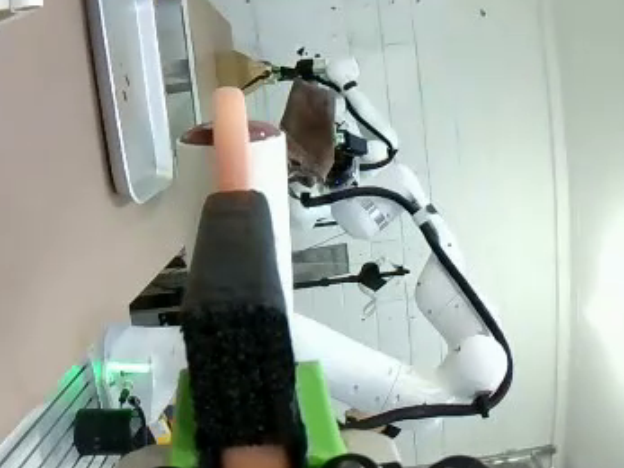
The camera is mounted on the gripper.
Question: Which one is deeper in the image, the spot at pixel [475, 195] or the spot at pixel [579, 63]?
Answer: The spot at pixel [475, 195]

Question: Which one is deeper in the image, the spot at pixel [89, 243] or the spot at pixel [40, 306]?
Answer: The spot at pixel [89, 243]

Question: Which one is deeper in the image, the spot at pixel [126, 445] or the spot at pixel [249, 422]?
Answer: The spot at pixel [126, 445]

